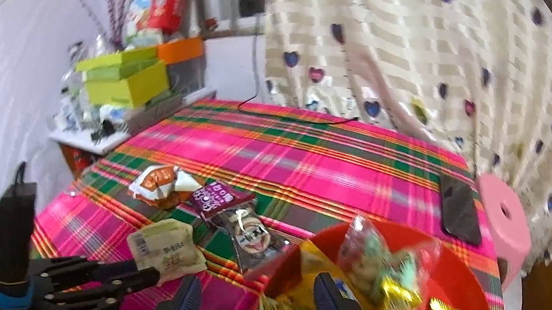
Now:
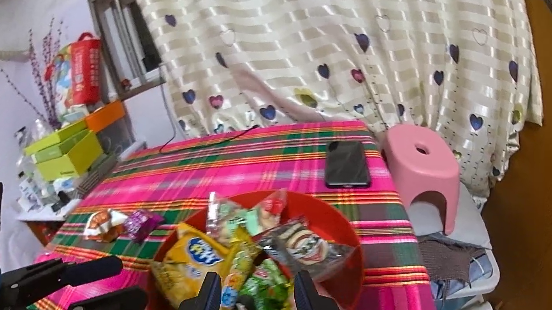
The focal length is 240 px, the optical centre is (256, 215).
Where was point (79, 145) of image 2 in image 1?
[144, 73]
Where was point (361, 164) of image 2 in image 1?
[475, 217]
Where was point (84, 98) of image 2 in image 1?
[161, 24]
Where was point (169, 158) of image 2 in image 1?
[252, 121]
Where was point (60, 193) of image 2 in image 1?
[106, 122]
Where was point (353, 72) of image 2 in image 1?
[466, 102]
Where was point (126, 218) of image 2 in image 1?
[197, 186]
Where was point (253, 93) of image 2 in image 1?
[365, 82]
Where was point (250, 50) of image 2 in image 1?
[378, 36]
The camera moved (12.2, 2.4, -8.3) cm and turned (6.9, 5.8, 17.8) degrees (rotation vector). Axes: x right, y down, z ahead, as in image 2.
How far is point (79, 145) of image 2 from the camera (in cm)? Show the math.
Match in image 1: (144, 73)
Lens distortion: too large to triangulate
Depth by eye ≈ 59.4 cm
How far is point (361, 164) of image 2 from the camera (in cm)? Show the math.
Match in image 1: (475, 217)
Lens distortion: too large to triangulate
Depth by eye ≈ 38.1 cm
